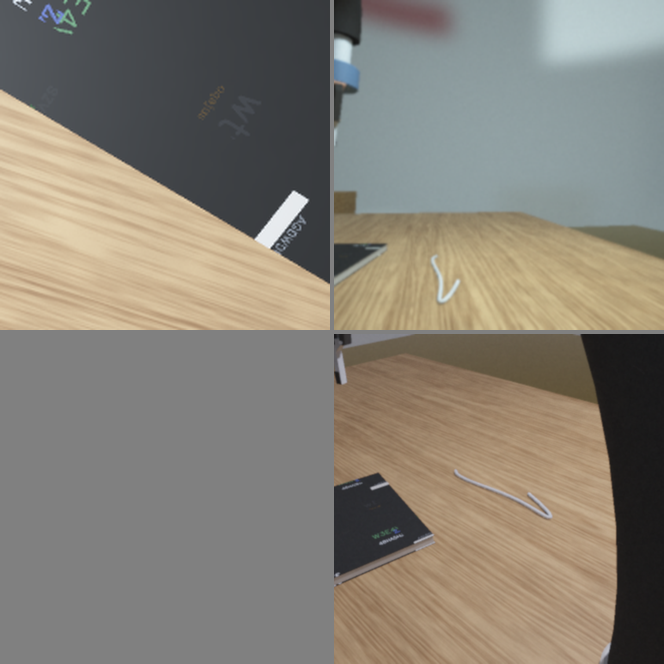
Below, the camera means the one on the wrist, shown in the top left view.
Which one is more in the foreground, the spot at pixel 32,169 or the book at 239,32? the book at 239,32
Range to the spot at pixel 125,218 (cm)? 40.3 centimetres
distance from camera to the spot at pixel 324,242 (cm)? 38.2 centimetres
The spot at pixel 68,138: how much farther than the spot at pixel 289,13 (cm)? 5.1 centimetres
Depth to the spot at pixel 106,24, please. Give it in cm. 34.3 centimetres
